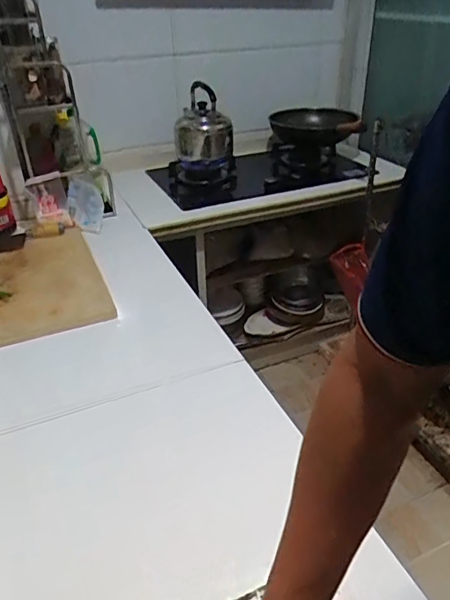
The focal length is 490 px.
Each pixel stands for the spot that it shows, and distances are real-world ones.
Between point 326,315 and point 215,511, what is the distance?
1274mm

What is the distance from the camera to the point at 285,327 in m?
2.010

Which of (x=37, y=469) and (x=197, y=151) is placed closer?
(x=37, y=469)

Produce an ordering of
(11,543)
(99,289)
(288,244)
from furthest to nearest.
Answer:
1. (288,244)
2. (99,289)
3. (11,543)

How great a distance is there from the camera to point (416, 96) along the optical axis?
1.462 m

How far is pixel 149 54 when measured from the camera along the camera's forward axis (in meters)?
1.490

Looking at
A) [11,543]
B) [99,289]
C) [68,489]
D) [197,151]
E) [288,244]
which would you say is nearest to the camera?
[11,543]

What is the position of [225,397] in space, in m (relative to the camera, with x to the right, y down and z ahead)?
(0.001, 0.184, 0.930)

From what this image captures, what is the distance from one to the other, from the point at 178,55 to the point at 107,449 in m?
1.298

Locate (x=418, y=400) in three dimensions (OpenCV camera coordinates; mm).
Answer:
(158, 82, 405)

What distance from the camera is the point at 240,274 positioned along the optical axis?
6.071 ft

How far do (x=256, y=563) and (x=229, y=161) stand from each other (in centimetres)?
134.3

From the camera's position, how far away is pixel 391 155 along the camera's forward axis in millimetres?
1489

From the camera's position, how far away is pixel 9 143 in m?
1.431

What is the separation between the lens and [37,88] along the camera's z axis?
120.6cm

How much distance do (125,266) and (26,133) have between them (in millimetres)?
519

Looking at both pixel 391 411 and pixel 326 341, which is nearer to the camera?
pixel 391 411

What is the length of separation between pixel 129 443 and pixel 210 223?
86.0cm

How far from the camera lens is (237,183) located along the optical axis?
1.822m

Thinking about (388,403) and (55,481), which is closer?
(388,403)

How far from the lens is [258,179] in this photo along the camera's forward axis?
183.9cm

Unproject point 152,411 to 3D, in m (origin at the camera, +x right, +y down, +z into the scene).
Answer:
(-0.129, 0.197, 0.874)

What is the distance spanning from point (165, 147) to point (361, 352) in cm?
151.4
